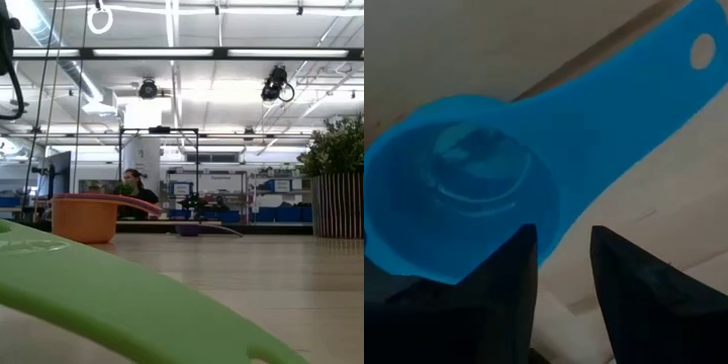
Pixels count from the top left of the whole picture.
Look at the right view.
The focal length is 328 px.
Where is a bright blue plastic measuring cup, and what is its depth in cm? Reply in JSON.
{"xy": [460, 198], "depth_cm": 15.0}
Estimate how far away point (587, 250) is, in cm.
18.2
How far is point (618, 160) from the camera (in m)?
0.10
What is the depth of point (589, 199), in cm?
11.0
